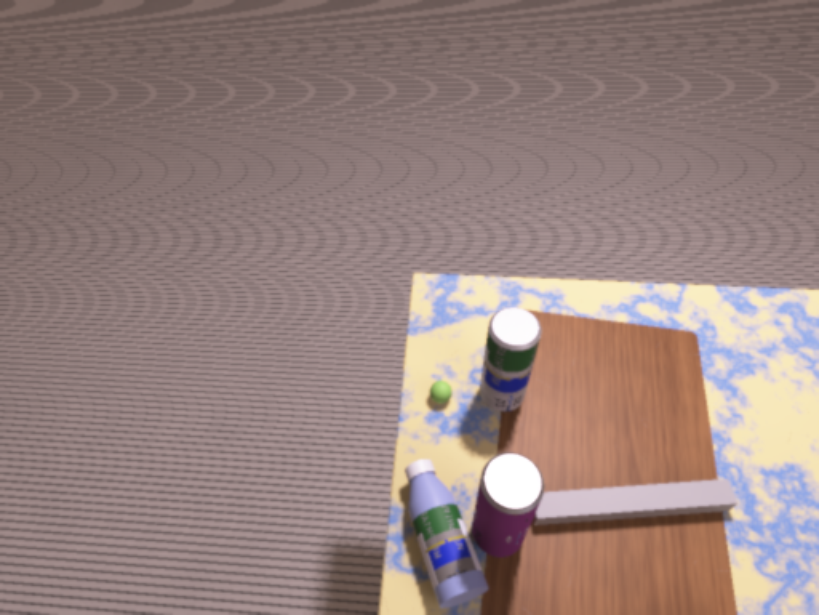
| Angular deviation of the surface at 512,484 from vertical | 90° |
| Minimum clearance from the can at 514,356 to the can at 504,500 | 10.7cm |
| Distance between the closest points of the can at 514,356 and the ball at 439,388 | 3.3cm |
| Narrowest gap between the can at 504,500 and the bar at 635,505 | 1.1cm |
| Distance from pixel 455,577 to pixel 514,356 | 21.1cm |
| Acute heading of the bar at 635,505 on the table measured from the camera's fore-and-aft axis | 88° |
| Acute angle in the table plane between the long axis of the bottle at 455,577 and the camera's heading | 16° |
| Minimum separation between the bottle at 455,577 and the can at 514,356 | 10.2cm |
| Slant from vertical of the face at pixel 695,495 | 90° |
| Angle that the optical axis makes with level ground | 52° |
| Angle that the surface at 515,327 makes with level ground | 0° |
